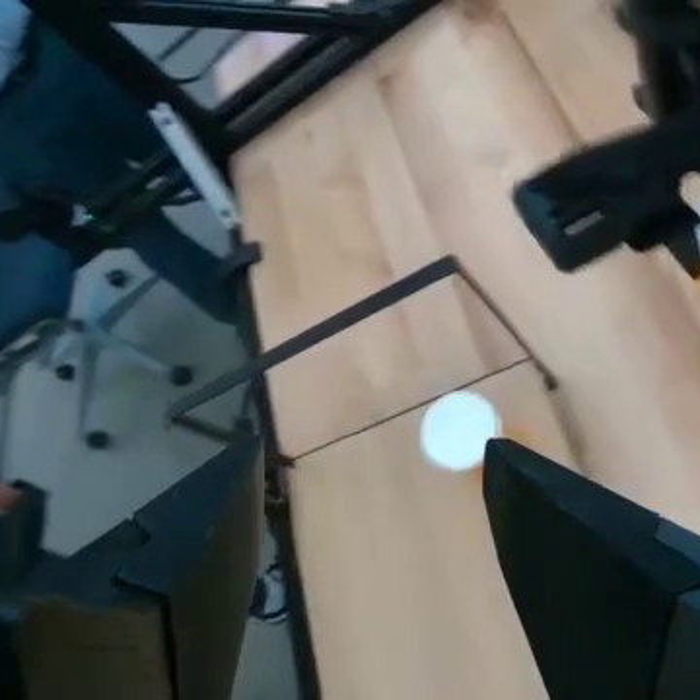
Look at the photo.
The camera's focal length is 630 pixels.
Q: how far till the fingertips are even with the white cap @ <463, 417>
Options: 11.0 cm | 22.3 cm
A: 22.3 cm
Q: What lateral correction lines the TCP up with the white cap @ <463, 417>?
Options: left: 6.9 cm | right: 6.9 cm
A: right: 6.9 cm
